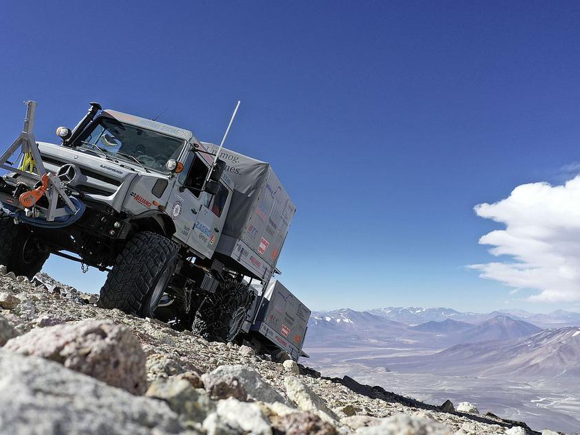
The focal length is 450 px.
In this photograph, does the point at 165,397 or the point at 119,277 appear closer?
the point at 165,397

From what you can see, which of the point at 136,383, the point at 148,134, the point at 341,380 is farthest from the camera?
the point at 341,380

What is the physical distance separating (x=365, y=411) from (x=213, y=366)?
1553 mm

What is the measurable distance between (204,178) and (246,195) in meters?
1.92

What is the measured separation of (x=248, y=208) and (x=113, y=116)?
3.08m

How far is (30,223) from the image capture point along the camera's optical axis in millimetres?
5707

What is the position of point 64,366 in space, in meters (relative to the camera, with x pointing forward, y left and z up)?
(1.41, 0.72, -0.48)

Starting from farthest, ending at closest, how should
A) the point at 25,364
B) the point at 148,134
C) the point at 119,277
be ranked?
1. the point at 148,134
2. the point at 119,277
3. the point at 25,364

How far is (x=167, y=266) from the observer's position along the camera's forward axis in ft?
21.1

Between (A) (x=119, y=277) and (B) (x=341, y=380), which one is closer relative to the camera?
(A) (x=119, y=277)

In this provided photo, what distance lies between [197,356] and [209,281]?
382 cm

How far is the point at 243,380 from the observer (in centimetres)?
249

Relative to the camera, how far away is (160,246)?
6.26 m

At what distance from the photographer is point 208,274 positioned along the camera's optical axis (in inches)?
337

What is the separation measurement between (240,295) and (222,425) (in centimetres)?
877

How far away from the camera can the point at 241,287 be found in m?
10.2

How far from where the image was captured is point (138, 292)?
598 cm

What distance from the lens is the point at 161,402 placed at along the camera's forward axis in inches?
57.0

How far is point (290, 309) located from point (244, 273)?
134 inches

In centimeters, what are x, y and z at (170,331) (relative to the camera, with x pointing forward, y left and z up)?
(614, 165, -157)

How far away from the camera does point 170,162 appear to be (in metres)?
6.73

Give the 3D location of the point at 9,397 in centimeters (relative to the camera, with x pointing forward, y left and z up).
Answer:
(92, 58, -38)

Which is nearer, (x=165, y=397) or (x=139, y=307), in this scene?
(x=165, y=397)
